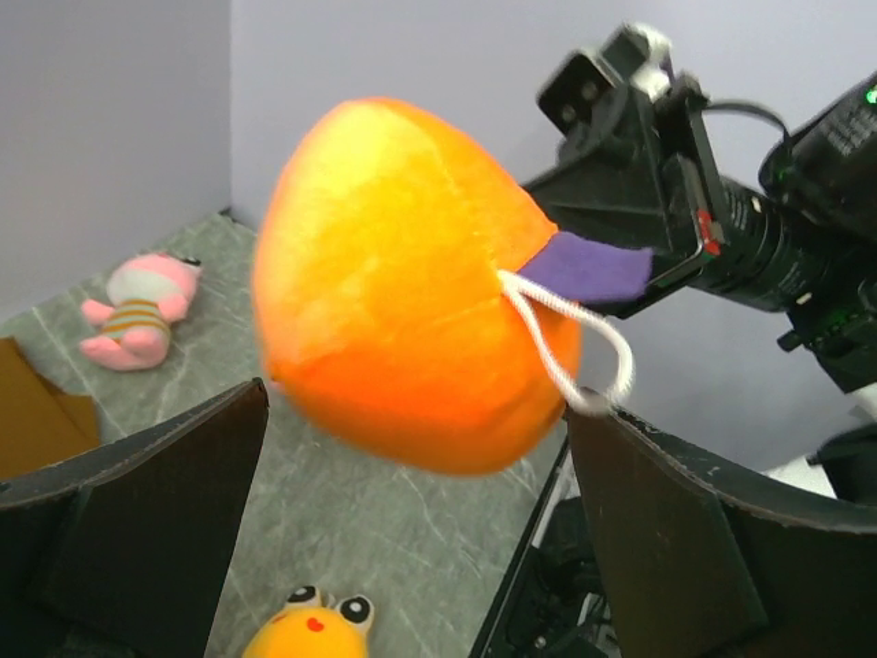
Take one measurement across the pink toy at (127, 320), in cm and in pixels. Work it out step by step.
True size ≈ 16.3 cm
Edge pixels: (106, 366), (161, 253)
Apparent size = √((161 - 106)² + (366 - 253)²) = 126 px
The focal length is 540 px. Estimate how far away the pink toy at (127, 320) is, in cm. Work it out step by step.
Distance = focal length × true size / apparent size = 540 × 16.3 / 126 = 69.9 cm
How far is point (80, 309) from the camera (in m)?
0.727
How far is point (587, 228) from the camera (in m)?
0.215
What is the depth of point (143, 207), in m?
0.792
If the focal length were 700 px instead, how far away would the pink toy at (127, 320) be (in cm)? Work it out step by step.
Distance = focal length × true size / apparent size = 700 × 16.3 / 126 = 90.6 cm
